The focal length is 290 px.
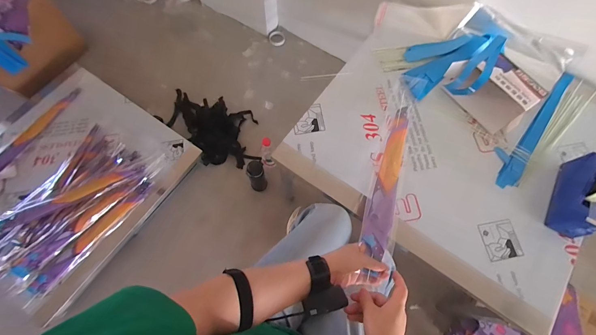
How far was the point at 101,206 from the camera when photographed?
1.041 m

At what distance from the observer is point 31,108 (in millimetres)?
1205

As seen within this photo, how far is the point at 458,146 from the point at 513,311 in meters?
0.420

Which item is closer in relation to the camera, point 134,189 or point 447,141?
point 447,141

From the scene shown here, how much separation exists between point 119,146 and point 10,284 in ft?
1.812

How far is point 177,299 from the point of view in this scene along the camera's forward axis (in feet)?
1.298

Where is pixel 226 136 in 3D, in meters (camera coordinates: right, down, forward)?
(-0.322, -0.137, 1.284)

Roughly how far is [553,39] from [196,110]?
135.4cm

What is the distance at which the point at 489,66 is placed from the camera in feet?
2.681

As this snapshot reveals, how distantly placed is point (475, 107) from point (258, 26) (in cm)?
110.9

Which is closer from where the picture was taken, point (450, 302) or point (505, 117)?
point (505, 117)

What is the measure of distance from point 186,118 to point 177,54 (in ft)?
1.280

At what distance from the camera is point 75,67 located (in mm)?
1367

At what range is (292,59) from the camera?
1429 millimetres

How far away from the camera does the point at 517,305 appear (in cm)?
66.2

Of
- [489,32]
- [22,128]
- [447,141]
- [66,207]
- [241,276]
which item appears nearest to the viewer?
[241,276]

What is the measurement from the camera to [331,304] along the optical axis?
46.6 centimetres

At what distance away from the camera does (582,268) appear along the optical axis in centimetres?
113.2

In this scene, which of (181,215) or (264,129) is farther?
(264,129)

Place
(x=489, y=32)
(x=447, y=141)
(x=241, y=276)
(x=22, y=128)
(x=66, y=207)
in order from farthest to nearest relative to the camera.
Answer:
(x=22, y=128), (x=66, y=207), (x=489, y=32), (x=447, y=141), (x=241, y=276)

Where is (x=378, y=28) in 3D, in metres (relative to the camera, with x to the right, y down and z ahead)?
(0.266, -0.462, 0.951)

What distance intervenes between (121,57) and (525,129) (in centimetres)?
167.0

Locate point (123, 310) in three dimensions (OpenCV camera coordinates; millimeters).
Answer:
(-187, 154, 307)
